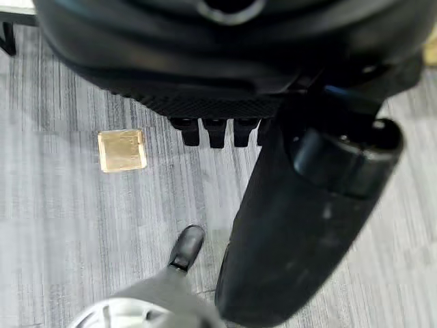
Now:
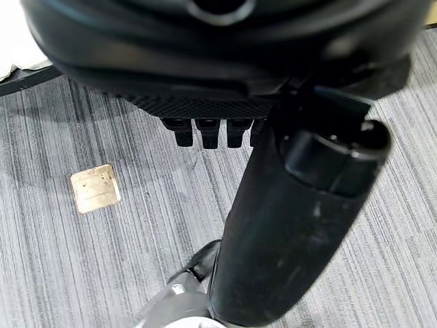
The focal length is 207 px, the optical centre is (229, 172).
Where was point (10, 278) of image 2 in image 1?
[19, 224]
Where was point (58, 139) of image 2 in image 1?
[91, 94]
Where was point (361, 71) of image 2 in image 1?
on the gripper
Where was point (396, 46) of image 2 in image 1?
on the gripper
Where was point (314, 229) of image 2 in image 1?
on the gripper
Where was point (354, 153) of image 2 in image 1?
on the gripper
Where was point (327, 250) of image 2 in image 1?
on the gripper
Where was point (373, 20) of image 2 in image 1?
on the gripper
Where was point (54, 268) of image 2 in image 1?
[68, 221]
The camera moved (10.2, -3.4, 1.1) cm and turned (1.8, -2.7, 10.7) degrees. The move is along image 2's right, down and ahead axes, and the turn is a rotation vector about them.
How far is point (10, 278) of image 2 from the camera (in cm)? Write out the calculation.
Match in image 1: (19, 224)
Lens distortion: too large to triangulate
Depth by eye ~ 54.1 cm
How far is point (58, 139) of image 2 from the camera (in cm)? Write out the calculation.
Match in image 1: (91, 94)
Lens distortion: small
Without the rotation = (91, 94) rotated by (-1.8, 2.7, -10.7) degrees = (95, 128)
Disparity in x = 95 - 58 = 37 px
Pixels from centre = 95 - 229 = -134 px
Depth = (focal length * move right - pixels from centre * move ahead) / disparity = (207 * 10.2 - (-134) * 1.1) / 37 = (2111.4 - (-147.4)) / 37 = 2258.8 / 37 = 61.0 cm
